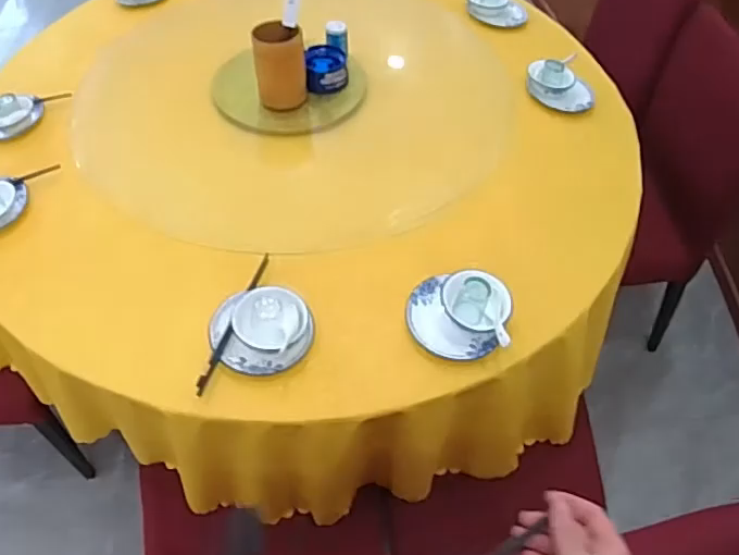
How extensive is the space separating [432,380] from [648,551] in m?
0.450

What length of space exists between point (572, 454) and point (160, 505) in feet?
2.668

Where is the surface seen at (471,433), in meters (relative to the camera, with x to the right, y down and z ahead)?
(0.179, 0.257, 1.105)

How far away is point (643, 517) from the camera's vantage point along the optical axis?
1.618 meters

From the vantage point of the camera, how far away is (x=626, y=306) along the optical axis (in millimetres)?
2033

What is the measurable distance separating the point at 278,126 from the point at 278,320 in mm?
501

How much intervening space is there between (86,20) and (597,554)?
177.3cm

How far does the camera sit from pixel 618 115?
1.430 meters

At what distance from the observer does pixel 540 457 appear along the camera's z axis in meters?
1.279

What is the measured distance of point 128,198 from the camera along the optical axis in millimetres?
1207

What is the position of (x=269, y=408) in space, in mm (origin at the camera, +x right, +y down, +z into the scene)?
(-144, 192, 962)

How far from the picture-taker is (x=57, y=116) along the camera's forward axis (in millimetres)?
1371

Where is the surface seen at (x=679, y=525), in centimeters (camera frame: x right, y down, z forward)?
(34.8, 25.1, 62.9)

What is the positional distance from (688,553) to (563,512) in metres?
0.245

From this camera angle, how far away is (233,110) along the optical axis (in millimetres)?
1338

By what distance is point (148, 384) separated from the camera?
956 millimetres

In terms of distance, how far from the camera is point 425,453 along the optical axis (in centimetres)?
111.3
